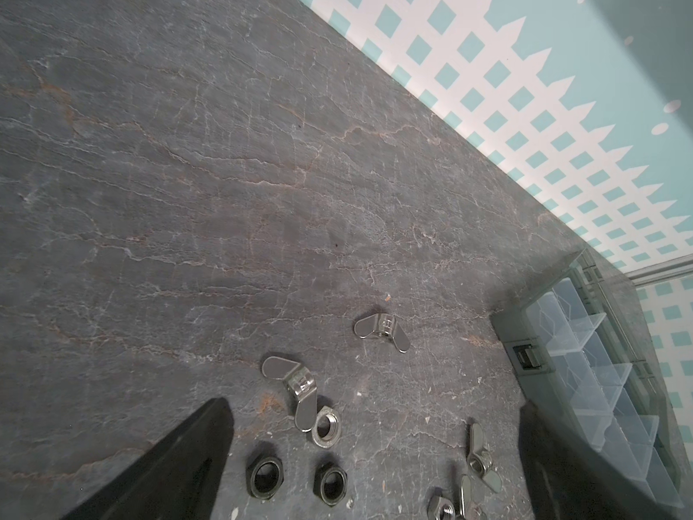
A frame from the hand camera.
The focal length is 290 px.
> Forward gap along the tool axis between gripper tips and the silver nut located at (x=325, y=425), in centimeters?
8.3
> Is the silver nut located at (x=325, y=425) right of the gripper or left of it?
left
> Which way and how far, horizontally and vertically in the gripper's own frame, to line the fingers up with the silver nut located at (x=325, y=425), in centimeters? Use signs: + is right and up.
-3.4, -12.5
